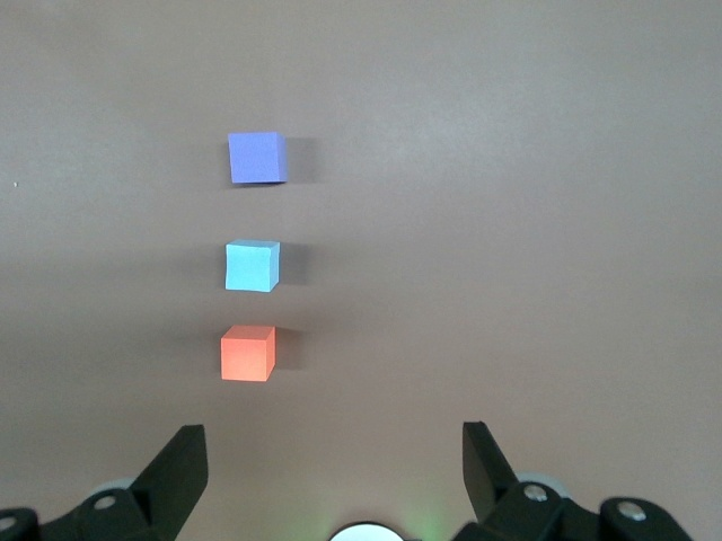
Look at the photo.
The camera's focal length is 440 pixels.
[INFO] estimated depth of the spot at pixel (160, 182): 0.605 meters.
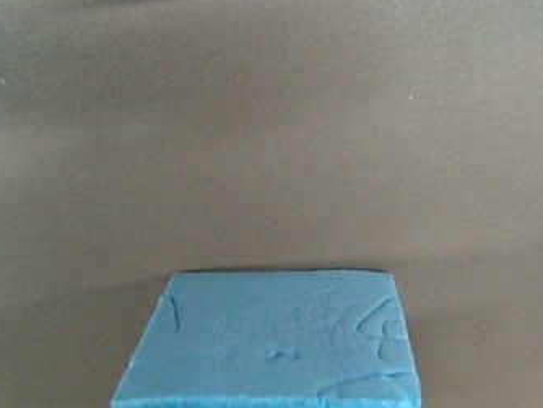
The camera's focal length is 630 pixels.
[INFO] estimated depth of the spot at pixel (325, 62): 0.148 meters.
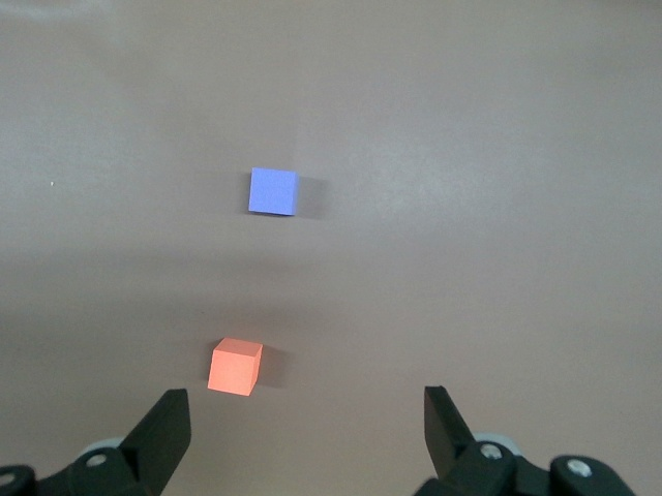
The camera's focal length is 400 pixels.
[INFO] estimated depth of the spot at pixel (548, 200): 0.607 meters.
